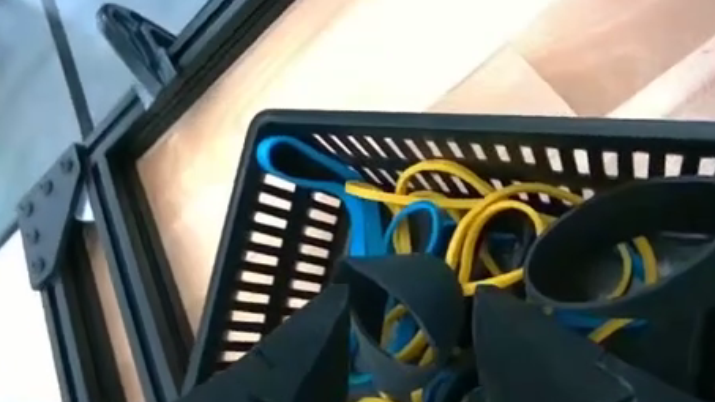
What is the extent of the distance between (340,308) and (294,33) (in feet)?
0.62

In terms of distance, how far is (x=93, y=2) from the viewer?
1.99 meters

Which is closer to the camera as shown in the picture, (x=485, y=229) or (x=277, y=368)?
(x=277, y=368)

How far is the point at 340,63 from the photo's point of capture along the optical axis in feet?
0.76

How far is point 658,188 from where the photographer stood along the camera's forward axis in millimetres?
120

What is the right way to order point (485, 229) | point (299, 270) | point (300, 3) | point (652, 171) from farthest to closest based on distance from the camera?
point (300, 3)
point (299, 270)
point (485, 229)
point (652, 171)

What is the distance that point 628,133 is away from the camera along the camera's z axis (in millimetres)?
115

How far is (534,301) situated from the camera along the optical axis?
0.416 feet

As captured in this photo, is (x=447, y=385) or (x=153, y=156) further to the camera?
(x=153, y=156)

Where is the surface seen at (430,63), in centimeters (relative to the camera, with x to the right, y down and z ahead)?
(2.9, -5.5, 20.8)

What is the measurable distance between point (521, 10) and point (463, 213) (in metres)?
0.09

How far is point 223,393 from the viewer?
60 millimetres

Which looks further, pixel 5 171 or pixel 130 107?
pixel 5 171

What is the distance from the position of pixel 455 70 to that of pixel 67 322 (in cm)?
22.7

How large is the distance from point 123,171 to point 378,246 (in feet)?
0.56

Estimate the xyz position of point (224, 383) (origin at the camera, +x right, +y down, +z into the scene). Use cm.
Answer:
(-1.7, 2.3, 6.4)

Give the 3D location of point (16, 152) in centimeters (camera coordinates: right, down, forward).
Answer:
(-136.1, -19.4, 204.6)

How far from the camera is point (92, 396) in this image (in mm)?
241

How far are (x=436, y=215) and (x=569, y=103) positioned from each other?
0.07 metres

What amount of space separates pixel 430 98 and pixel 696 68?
0.295 feet

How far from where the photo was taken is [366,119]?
150 mm

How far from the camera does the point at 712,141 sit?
0.11 m

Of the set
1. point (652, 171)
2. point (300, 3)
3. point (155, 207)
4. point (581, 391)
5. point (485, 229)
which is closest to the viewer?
point (581, 391)
